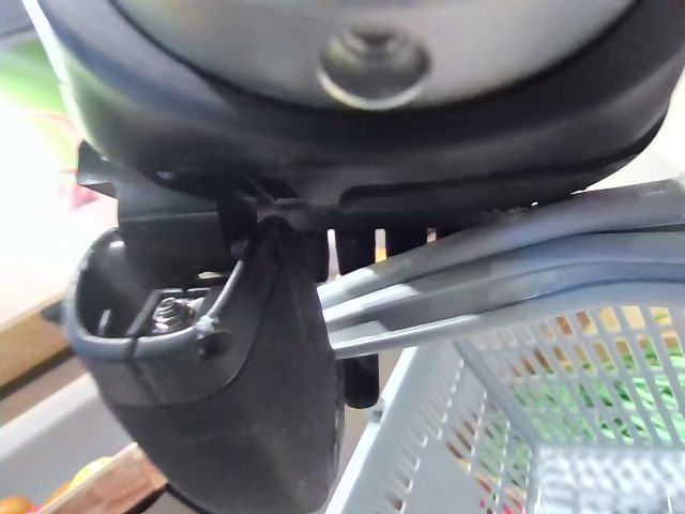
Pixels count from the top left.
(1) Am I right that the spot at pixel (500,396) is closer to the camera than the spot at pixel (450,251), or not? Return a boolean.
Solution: False
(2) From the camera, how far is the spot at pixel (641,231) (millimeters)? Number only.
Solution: 67
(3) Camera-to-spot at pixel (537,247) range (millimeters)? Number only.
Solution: 72
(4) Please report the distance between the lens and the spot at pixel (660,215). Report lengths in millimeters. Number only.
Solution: 65
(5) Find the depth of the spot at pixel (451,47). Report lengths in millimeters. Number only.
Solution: 44
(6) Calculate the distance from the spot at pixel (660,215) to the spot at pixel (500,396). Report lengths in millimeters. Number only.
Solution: 251
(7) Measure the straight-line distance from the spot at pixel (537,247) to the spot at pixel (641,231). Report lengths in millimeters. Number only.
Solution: 20
